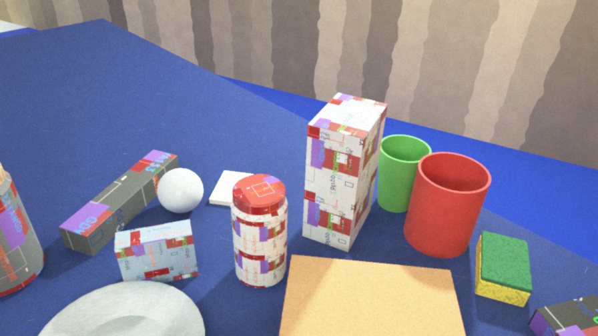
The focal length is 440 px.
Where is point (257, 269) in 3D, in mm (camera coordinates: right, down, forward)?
(-48, 116, 498)

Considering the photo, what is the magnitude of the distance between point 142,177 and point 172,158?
2.38 inches

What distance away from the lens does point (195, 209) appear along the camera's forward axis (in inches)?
25.10

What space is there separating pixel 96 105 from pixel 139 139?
0.589 ft

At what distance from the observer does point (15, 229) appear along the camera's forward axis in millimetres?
478

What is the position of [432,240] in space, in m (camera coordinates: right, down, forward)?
(0.171, 0.093, 0.561)

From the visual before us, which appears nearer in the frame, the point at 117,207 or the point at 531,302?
the point at 531,302

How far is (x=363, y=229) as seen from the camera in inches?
24.17

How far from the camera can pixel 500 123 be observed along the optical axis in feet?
8.322

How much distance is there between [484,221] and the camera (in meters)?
0.635

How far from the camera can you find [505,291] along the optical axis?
50.7cm

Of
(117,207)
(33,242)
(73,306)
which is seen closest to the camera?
(73,306)

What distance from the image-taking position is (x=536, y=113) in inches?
95.15

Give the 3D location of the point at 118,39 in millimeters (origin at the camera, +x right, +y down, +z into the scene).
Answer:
(-499, -357, 1207)

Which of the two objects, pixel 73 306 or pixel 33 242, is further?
pixel 33 242

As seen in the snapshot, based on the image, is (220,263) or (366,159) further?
(220,263)

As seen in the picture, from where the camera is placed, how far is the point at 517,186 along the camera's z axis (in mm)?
2274

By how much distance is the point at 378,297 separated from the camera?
1.544ft

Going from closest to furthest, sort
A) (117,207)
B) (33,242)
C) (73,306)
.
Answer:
(73,306), (33,242), (117,207)

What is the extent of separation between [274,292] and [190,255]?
0.109 metres

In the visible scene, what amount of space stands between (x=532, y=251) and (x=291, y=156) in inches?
15.48

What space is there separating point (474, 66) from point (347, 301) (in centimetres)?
229.4

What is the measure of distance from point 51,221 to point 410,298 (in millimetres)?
489
